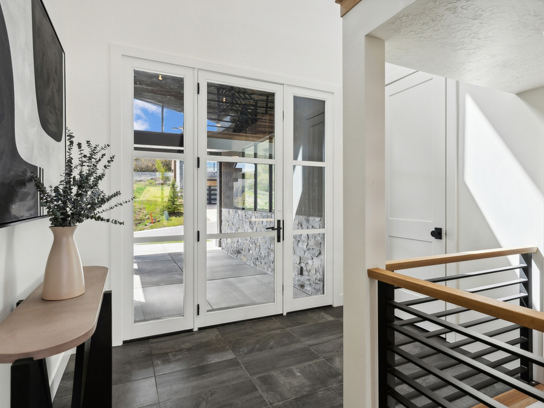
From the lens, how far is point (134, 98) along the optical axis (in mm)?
2588

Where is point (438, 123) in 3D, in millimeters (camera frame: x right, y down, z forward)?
(1435, -697, 2674)

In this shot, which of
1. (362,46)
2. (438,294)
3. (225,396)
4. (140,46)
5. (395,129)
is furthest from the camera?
(395,129)

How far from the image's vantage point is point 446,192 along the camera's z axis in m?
2.60

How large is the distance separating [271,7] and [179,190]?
1.82 metres

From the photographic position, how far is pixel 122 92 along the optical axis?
2513mm

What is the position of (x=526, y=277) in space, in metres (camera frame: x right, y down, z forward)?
(1.68, 0.49, 2.06)

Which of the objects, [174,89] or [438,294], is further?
[174,89]

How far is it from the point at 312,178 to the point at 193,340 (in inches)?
77.8

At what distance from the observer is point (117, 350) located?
2.39 m

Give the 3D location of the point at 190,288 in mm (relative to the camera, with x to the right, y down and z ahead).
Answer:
(-742, 774, 2761)

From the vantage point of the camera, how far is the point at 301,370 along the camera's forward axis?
2.14m

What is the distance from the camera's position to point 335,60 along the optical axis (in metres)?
3.43

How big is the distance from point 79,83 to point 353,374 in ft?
9.02

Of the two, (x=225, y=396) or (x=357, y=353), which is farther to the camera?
(x=225, y=396)

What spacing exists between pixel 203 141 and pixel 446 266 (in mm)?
2362

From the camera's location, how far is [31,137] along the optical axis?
1274 millimetres

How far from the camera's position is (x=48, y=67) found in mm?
1596

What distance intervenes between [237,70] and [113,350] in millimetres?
2689

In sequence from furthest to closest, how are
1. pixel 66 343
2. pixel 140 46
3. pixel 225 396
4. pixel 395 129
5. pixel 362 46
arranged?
pixel 395 129 > pixel 140 46 > pixel 225 396 > pixel 362 46 > pixel 66 343

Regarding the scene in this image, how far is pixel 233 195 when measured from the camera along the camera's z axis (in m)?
2.97

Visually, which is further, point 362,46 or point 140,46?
point 140,46

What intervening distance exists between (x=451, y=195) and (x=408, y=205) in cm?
43
